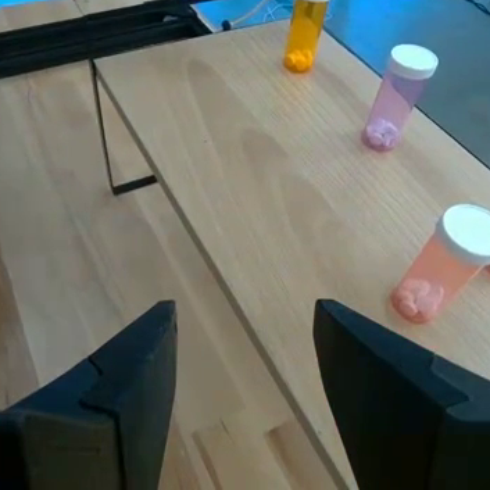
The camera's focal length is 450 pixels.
Question: Does the pink-purple bottle seen at (412,58) come after or before the image centre in a left-to-right scan?
Answer: after

Question: If you set aside whichever of the pink bottle seen at (468,245) and the pink-purple bottle seen at (412,58) is farther from the camera, is the pink bottle seen at (468,245) what remains?
Answer: yes

Question: If the pink bottle seen at (468,245) and the pink-purple bottle seen at (412,58) were towed in a line straight toward the camera, would the pink bottle seen at (468,245) be in front?
Answer: yes

Question: Which side border of the image, left or right, has more space between it and the pink bottle seen at (468,245)?
Answer: left

